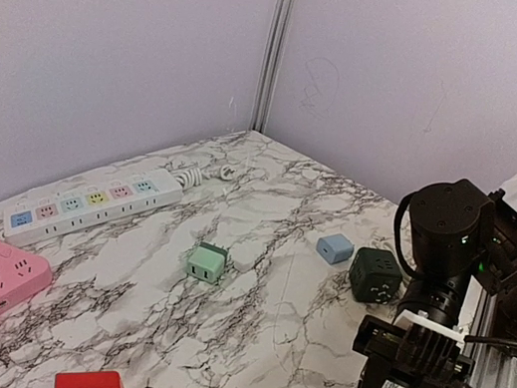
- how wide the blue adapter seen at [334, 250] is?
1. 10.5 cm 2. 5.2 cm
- 2. 5.2 cm
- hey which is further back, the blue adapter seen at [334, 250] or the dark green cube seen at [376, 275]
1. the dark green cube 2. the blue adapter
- 2. the blue adapter
